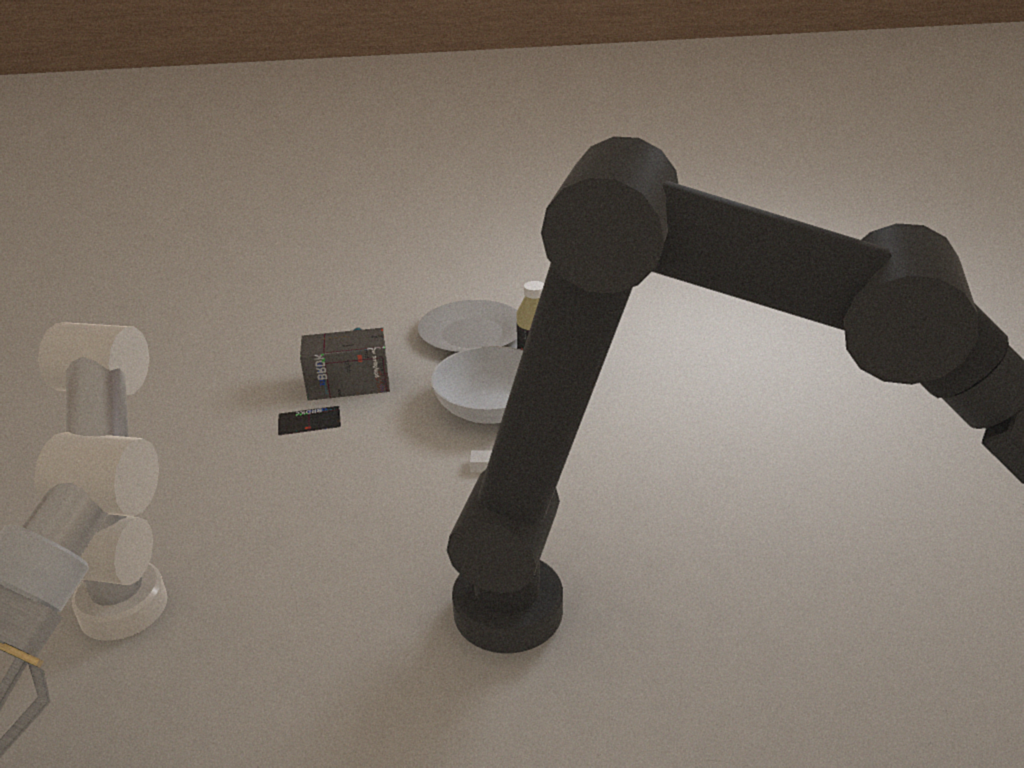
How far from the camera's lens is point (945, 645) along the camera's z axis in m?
0.87

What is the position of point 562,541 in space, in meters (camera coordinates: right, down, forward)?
(0.058, 0.182, 1.012)

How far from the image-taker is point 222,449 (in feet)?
3.87

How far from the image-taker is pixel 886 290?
60.9cm

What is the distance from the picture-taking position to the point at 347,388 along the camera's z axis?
1.27 m

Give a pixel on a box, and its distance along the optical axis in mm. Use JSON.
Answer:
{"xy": [344, 364], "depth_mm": 1250}

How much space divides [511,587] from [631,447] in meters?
0.38

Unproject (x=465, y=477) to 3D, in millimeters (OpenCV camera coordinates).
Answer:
(-59, 119, 1116)

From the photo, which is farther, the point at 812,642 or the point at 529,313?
the point at 529,313

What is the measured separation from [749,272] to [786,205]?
52.54 inches

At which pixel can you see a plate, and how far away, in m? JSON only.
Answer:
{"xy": [469, 325], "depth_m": 1.444}

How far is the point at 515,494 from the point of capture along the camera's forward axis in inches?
31.01

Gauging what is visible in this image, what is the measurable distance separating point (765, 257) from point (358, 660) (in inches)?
21.89

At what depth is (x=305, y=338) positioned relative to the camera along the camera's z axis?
127.6cm

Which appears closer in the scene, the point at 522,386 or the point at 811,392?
the point at 522,386

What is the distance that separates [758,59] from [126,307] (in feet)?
7.54

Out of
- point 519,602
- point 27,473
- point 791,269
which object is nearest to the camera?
point 791,269

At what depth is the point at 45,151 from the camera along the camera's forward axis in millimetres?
2305

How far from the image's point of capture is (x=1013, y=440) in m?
0.63
